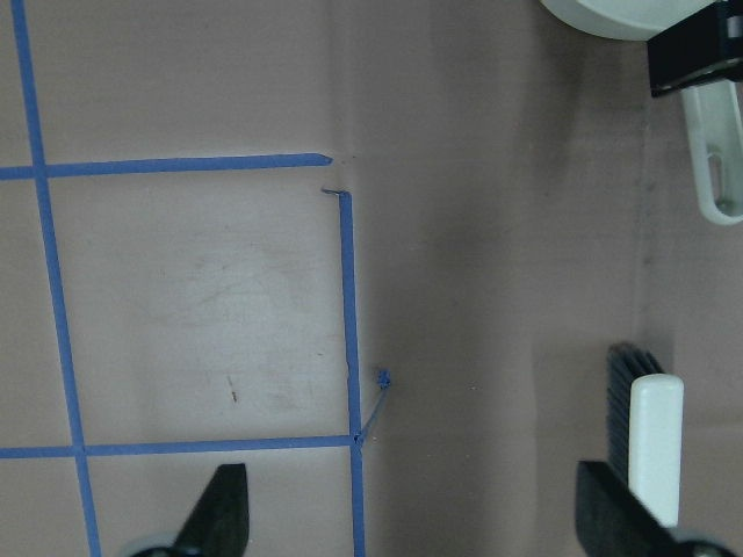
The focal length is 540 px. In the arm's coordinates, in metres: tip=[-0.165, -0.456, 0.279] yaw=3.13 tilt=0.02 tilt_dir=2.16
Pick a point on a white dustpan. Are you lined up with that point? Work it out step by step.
White dustpan: pixel (630, 20)
Spot straight below the gripper: (387, 303)
Error right in the picture ≈ 0.186 m
Error up in the picture ≈ 0.214 m
Picture right, in the arm's axes = (cos(yaw), sin(yaw)) = (cos(3.13), sin(3.13)) = (-1.000, 0.012)
Picture up, in the arm's axes = (-sin(yaw), cos(yaw)) = (-0.012, -1.000)
Move = error right × picture right + error up × picture up = 0.186 × (-1.000, 0.012) + 0.214 × (-0.012, -1.000) = (-0.189, -0.212) m
New position = tip + move = (-0.165, -0.456) + (-0.189, -0.212) = (-0.354, -0.668) m
Distance to move = √((-0.189)² + (-0.212)²) = 0.284 m
Lined up (within 0.02 m)? 0.284 ≥ 0.02, so no
